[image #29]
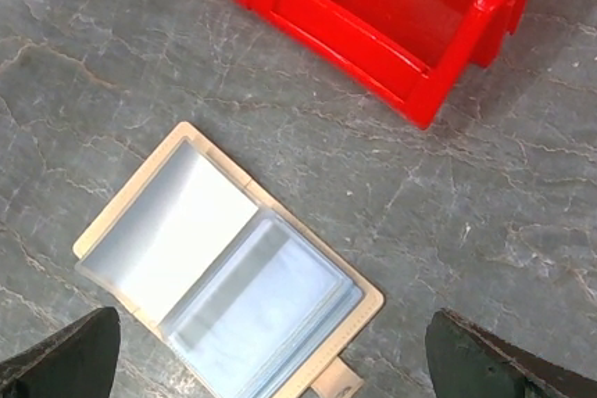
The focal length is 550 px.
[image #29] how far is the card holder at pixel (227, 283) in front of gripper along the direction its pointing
9.9 centimeters
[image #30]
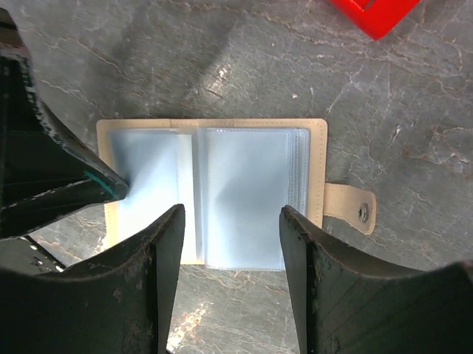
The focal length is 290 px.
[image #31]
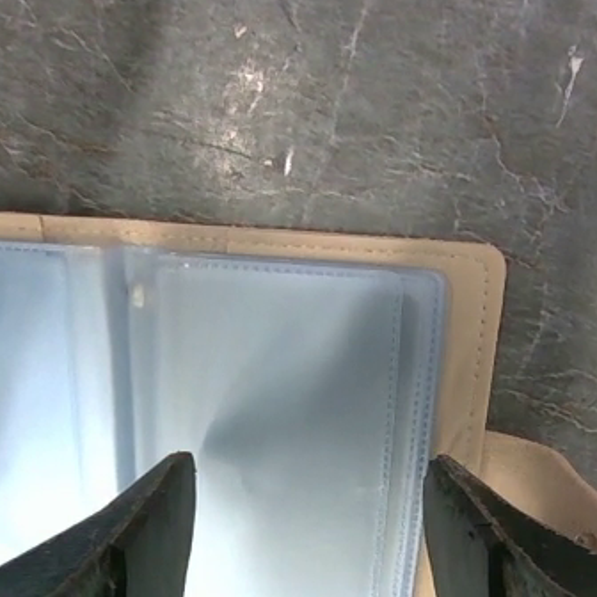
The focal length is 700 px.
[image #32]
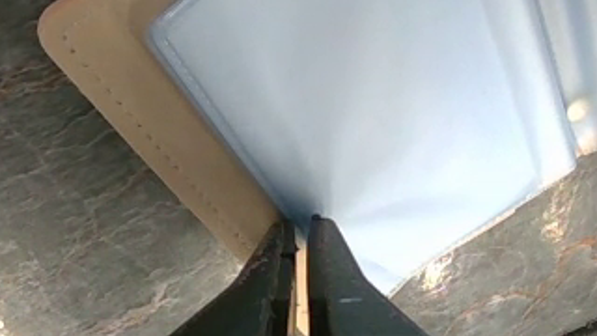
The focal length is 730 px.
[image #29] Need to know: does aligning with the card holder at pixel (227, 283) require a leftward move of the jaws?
yes
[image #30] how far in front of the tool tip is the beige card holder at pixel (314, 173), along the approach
3.9 centimeters
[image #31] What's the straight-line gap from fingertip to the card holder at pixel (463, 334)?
4.5 centimeters
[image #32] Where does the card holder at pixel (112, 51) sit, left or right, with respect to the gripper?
left
